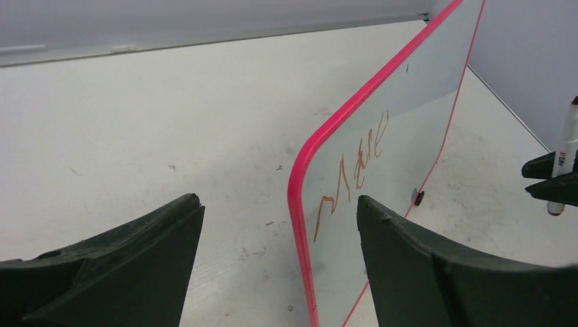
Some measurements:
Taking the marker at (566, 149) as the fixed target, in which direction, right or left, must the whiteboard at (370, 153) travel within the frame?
right
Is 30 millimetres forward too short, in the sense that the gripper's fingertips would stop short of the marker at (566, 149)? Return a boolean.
True
